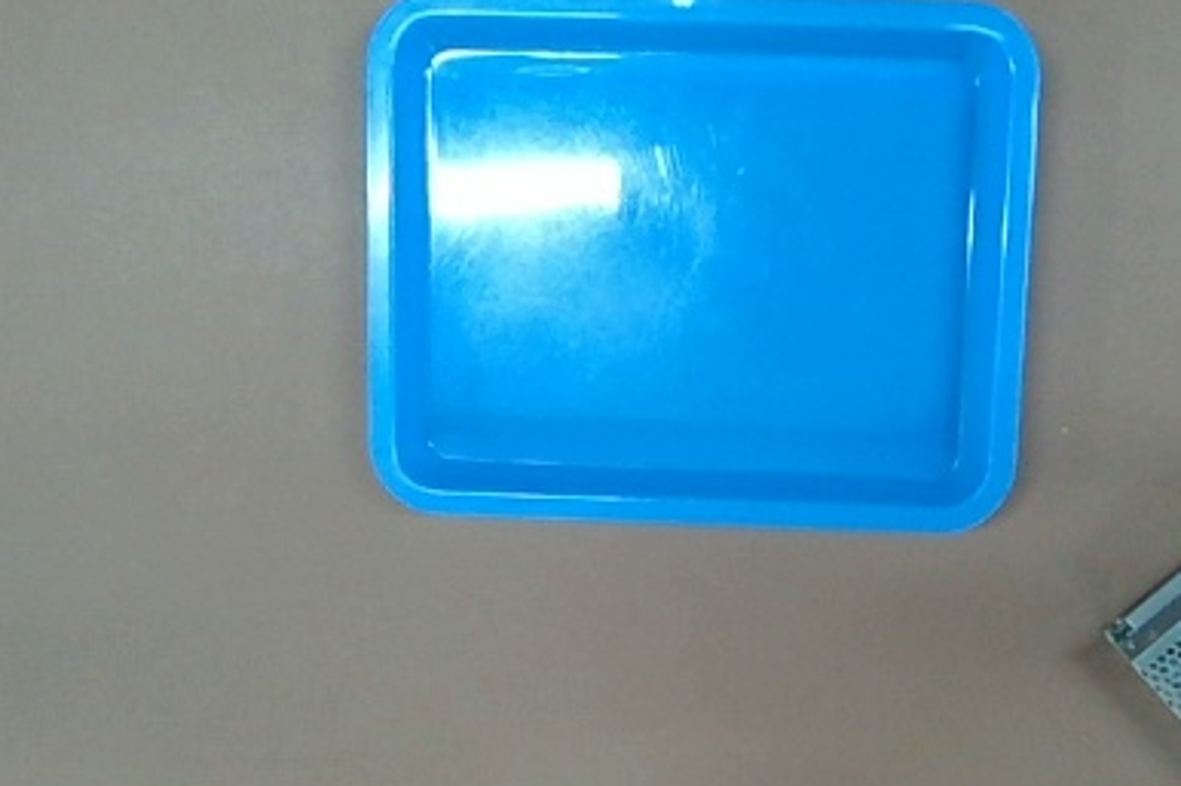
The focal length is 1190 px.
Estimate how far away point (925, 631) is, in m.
0.652
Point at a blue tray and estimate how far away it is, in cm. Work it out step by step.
Location: (702, 243)
Edge pixels: (368, 248), (1025, 269)
Size in the image = √((1025 − 368)² + (269 − 248)²) = 657 px
True size ≈ 33.4 cm
Distance from the camera = focal length × true size / size in the image = 1190 × 33.4 / 657 = 60.5 cm
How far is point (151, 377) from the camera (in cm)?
64.3
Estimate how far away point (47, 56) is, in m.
0.620
